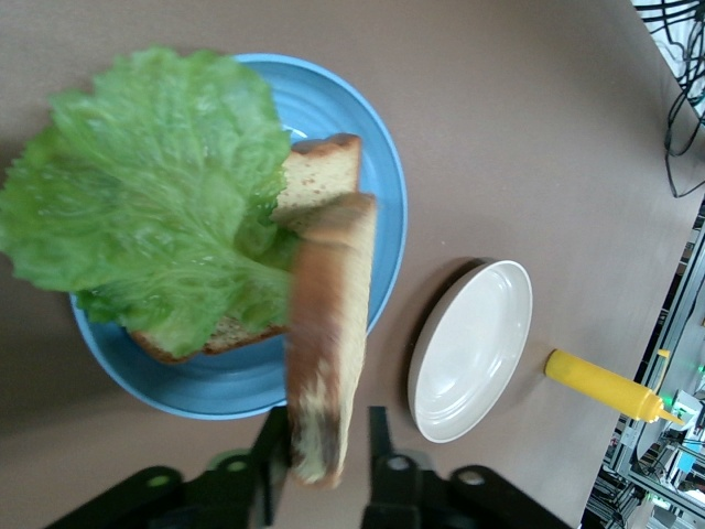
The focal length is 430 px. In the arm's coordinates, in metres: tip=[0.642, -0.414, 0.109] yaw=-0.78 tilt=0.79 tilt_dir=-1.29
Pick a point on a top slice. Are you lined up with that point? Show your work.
Top slice: pixel (325, 353)
Going straight down, the gripper lands at: (220, 332)
Offset right in the picture ≈ -0.009 m (as if seen from straight overhead; perspective puts the point's pixel right of the landing spot)
Offset up in the picture ≈ 0.047 m (as if seen from straight overhead; perspective puts the point's pixel below the landing spot)
Picture right, in the arm's axes = (cos(yaw), sin(yaw)) = (cos(-0.78), sin(-0.78)) = (0.711, -0.703)
Picture up, in the arm's axes = (-sin(yaw), cos(yaw)) = (0.703, 0.711)
Move = offset right × picture right + offset up × picture up = -0.009 × (0.711, -0.703) + 0.047 × (0.703, 0.711) = (0.027, 0.040) m
Target = tip + move = (0.642, -0.414) + (0.027, 0.040) = (0.669, -0.374) m
Distance to move = √(0.027² + 0.040²) = 0.048 m
Lined up (within 0.02 m)? 0.048 ≥ 0.02, so no
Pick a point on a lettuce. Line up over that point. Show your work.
Lettuce: pixel (143, 220)
Going straight down, the gripper lands at: (220, 332)
Offset right in the picture ≈ -0.031 m
Offset up in the picture ≈ 0.075 m
Picture right, in the arm's axes = (cos(yaw), sin(yaw)) = (cos(-0.78), sin(-0.78)) = (0.711, -0.703)
Picture up, in the arm's axes = (-sin(yaw), cos(yaw)) = (0.703, 0.711)
Move = offset right × picture right + offset up × picture up = -0.031 × (0.711, -0.703) + 0.075 × (0.703, 0.711) = (0.031, 0.075) m
Target = tip + move = (0.642, -0.414) + (0.031, 0.075) = (0.673, -0.339) m
Distance to move = √(0.031² + 0.075²) = 0.081 m
Lined up already (within 0.02 m)? 0.081 ≥ 0.02, so no
